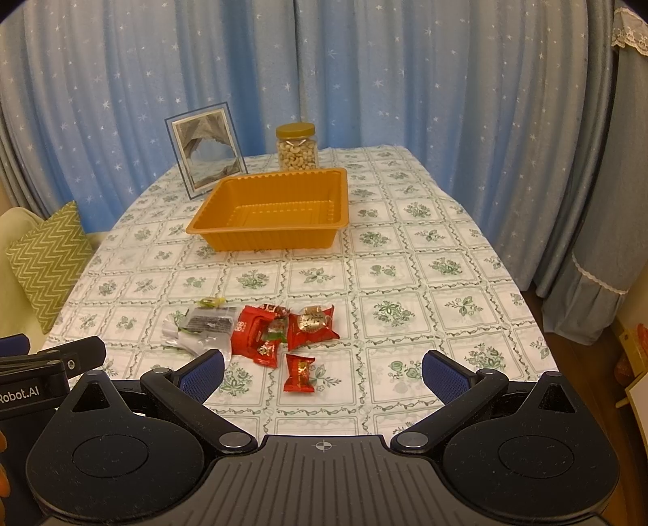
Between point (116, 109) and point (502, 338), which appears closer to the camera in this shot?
point (502, 338)

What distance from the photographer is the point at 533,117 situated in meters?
0.862

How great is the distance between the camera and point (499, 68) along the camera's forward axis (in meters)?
0.683

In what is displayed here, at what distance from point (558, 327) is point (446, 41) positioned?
1310mm

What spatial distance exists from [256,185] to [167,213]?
24.6cm

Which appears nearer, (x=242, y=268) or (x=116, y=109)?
(x=242, y=268)

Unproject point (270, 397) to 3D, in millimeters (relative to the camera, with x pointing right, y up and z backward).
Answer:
(-57, -128, -310)

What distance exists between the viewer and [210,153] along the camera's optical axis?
2.220 ft

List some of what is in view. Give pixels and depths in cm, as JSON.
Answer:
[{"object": "empty orange plastic tray", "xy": [267, 239], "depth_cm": 48.7}, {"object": "dark bar", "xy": [209, 320], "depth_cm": 37.4}]

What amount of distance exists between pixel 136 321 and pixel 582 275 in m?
1.502

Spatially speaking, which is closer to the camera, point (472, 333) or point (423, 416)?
point (423, 416)

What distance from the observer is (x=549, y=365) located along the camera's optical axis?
0.945ft

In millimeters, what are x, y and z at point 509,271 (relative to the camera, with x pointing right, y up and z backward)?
(959, 46, -1344)

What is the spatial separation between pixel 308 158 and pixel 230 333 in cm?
47.5

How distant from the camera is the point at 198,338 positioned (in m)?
0.350

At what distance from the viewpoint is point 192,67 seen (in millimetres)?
741

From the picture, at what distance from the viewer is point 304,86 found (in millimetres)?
797

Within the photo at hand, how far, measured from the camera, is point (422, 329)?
36.1cm
